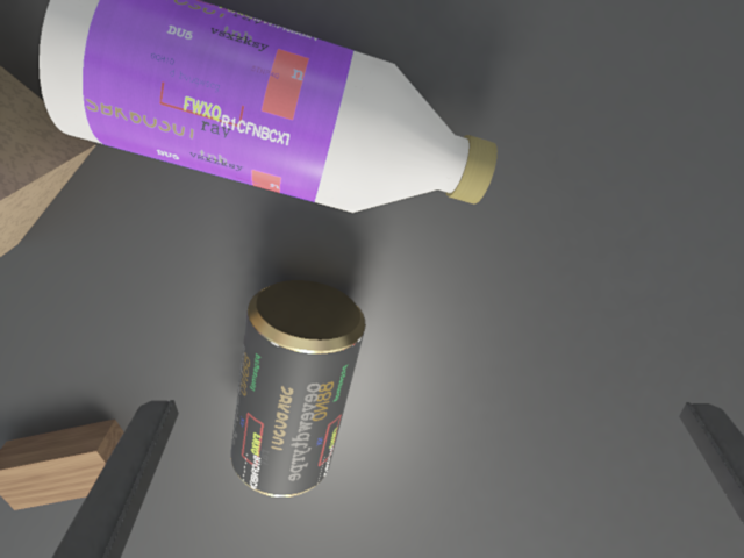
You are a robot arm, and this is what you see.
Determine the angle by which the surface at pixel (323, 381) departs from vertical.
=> 64°.
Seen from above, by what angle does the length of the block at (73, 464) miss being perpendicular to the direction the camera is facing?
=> 14°.
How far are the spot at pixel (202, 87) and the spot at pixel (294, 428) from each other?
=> 7 inches.
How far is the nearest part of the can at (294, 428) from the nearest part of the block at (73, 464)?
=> 4 inches.
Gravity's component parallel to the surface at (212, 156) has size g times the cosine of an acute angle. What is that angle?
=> 58°.
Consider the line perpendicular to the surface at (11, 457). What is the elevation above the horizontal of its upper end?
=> 0°.
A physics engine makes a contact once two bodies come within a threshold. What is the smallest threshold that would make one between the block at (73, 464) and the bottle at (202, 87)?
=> 9 inches.
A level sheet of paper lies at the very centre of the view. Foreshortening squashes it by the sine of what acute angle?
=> 60°.
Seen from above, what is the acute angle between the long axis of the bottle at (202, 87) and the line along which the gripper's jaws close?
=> 17°.
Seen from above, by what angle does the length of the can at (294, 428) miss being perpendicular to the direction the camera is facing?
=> 78°.
